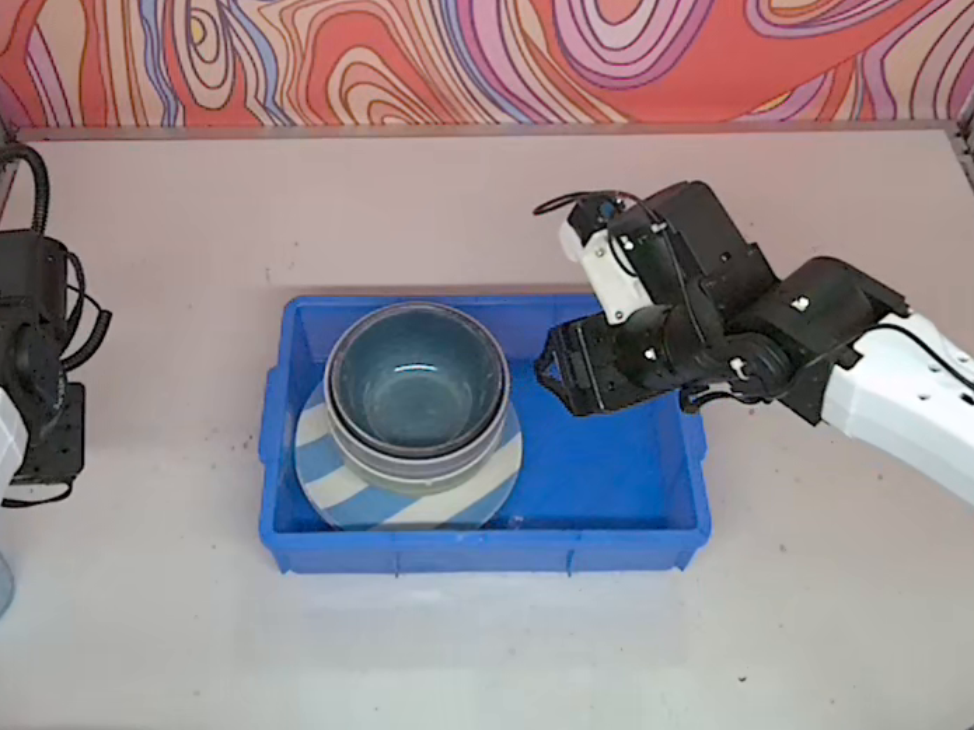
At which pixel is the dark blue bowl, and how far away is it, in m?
(419, 398), 0.889 m
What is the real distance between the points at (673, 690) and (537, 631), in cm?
11.8
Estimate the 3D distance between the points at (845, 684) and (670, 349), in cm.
38.5
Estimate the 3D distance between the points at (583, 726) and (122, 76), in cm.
85.6
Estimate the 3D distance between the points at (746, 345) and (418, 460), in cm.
32.6
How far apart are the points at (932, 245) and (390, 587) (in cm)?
71.2
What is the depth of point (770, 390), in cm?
56.0
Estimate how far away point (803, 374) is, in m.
0.553
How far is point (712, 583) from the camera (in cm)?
89.3
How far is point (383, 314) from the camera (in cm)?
88.2
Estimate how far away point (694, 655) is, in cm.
86.2
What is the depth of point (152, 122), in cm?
127.0
